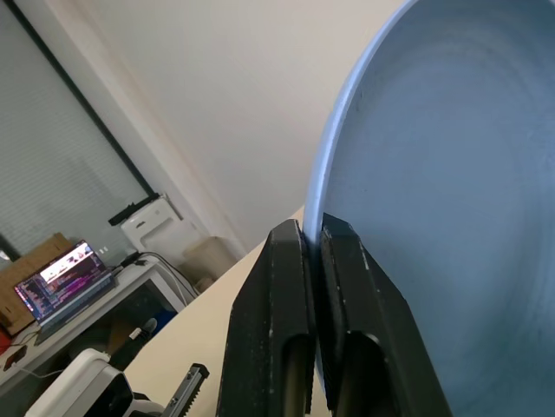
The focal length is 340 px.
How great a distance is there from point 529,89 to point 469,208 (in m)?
0.059

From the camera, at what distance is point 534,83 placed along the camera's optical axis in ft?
0.478

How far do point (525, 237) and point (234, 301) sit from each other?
6.15 inches

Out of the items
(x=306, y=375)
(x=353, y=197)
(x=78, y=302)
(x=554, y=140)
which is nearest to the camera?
(x=306, y=375)

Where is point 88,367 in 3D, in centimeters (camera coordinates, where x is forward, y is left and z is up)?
(18.7, 10.2, -8.8)

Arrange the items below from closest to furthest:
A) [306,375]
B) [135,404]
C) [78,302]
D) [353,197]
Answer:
[306,375], [353,197], [135,404], [78,302]

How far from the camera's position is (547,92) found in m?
0.147

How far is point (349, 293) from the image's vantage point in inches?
2.58

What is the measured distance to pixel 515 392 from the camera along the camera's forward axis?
142 mm

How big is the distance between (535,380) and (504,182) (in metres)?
0.085

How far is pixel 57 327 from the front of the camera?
117.9 cm

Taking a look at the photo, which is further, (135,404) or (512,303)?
(135,404)

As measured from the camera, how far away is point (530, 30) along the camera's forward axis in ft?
0.446

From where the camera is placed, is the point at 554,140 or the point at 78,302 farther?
the point at 78,302

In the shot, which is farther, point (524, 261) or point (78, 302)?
point (78, 302)

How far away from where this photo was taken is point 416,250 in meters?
0.129

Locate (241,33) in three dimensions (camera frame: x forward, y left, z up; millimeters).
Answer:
(854, 79, 438)

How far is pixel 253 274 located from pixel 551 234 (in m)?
0.161

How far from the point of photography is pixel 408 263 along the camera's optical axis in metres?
0.126

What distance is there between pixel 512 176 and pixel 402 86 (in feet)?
0.255

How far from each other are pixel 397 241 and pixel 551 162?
0.313 feet

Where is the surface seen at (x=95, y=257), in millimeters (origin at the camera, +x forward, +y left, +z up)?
(1346, 701, -196)

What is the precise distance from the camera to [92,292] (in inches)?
50.22
